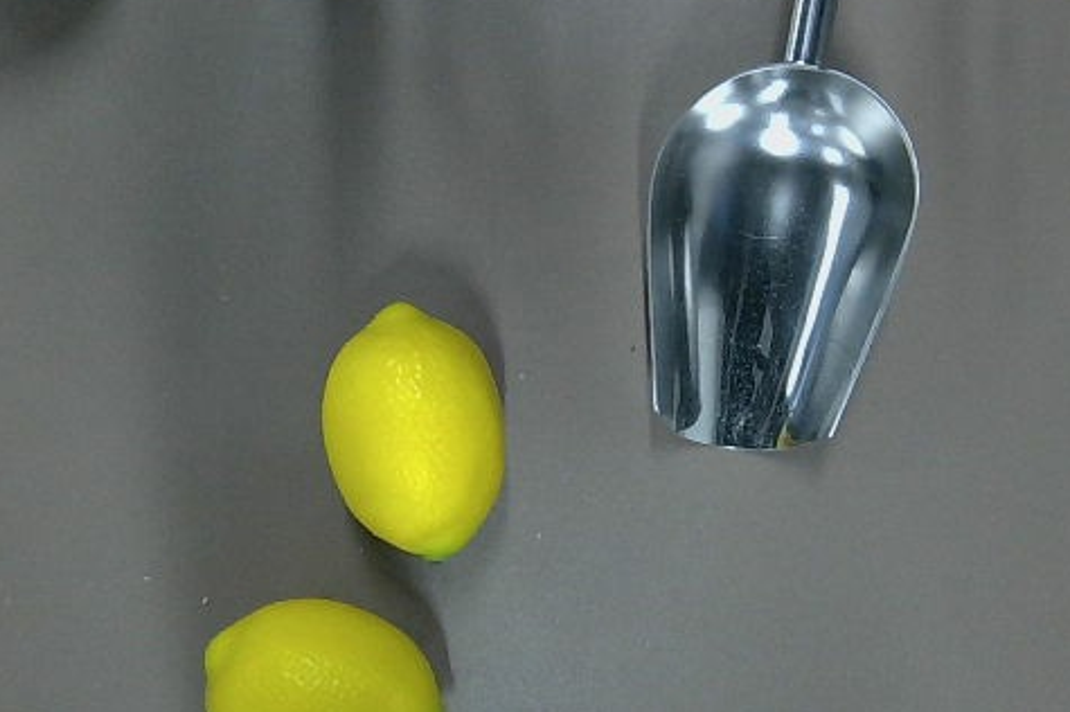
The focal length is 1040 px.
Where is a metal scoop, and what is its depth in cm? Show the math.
Location: (787, 179)
Opposite edges: (704, 95), (912, 154)
Apparent span = sqrt((912 - 704)^2 + (154 - 95)^2) = 216 px
Actual span ≈ 7.8 cm
Depth = focal length * actual span / apparent span = 1040 * 7.8 / 216 = 37.6 cm
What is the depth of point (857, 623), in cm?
41.9
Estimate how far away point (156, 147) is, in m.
0.41
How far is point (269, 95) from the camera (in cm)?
41.1
